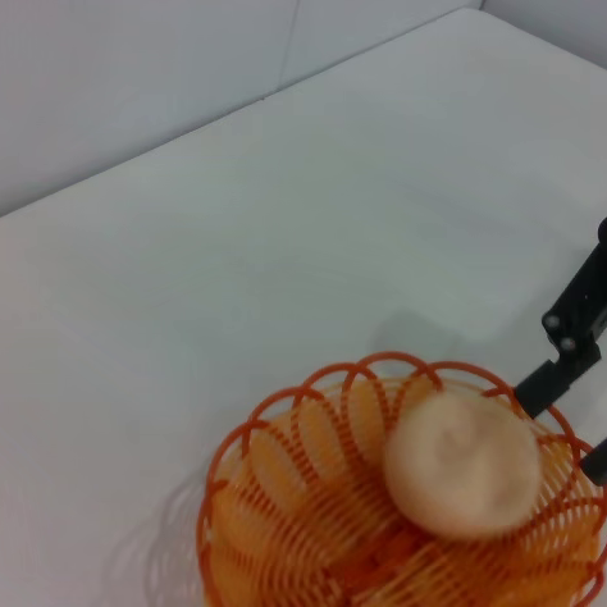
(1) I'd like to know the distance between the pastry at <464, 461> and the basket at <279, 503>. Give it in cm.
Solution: Around 7.7 cm.
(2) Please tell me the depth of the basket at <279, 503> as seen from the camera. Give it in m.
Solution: Around 0.323 m.
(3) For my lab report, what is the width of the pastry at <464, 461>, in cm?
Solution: Around 6.2 cm.
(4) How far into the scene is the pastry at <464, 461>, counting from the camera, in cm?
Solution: Around 30.7 cm.
